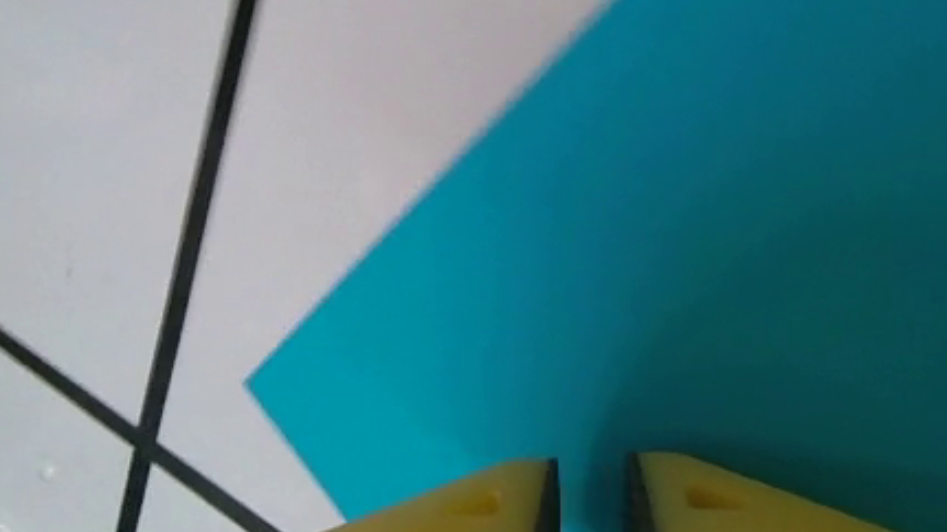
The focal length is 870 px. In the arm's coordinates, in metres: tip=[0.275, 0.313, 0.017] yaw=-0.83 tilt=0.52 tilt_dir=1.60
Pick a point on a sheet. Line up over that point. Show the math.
Sheet: pixel (930, 84)
Where the gripper would land: (612, 479)
Offset right in the image ≈ 0.032 m
Offset up in the image ≈ 0.044 m
Image right, in the arm's axes = (cos(yaw), sin(yaw)) = (cos(-0.83), sin(-0.83)) = (0.675, -0.738)
Image up, in the arm's axes = (-sin(yaw), cos(yaw)) = (0.738, 0.675)
Move = offset right × image right + offset up × image up = 0.032 × (0.675, -0.738) + 0.044 × (0.738, 0.675) = (0.054, 0.006) m
Goal = tip + move = (0.275, 0.313) + (0.054, 0.006) = (0.329, 0.319) m
Distance to move = √(0.054² + 0.006²) = 0.054 m
Lined up before moving (within 0.02 m)? 0.054 ≥ 0.02, so no
